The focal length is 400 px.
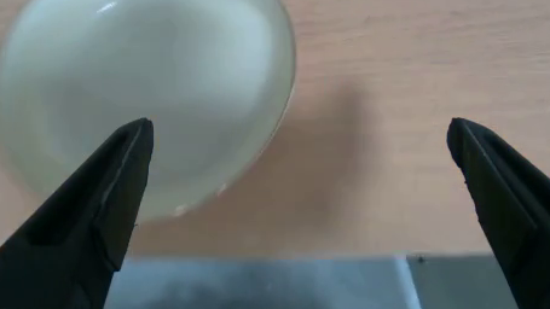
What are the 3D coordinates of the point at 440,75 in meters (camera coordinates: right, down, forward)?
(0.079, -0.038, 0.188)

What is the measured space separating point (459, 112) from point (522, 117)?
2.7 centimetres

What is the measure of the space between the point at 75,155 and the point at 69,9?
0.081m

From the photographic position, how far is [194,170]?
0.617 feet

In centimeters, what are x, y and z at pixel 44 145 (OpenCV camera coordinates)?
(-11.4, -0.5, 19.4)

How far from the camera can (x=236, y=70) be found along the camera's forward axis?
7.94 inches

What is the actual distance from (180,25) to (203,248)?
4.68 inches

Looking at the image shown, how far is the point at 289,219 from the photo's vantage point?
7.10 inches

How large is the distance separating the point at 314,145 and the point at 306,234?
41mm

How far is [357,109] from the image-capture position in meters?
0.189

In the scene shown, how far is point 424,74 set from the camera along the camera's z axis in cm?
18.9

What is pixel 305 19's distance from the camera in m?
0.205

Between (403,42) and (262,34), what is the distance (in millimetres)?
70

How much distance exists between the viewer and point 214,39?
0.209 meters

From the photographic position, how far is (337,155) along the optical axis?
0.604 feet

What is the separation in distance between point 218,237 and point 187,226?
0.016 meters

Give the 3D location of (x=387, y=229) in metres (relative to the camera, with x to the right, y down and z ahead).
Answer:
(0.049, 0.033, 0.173)

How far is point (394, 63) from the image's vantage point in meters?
0.193
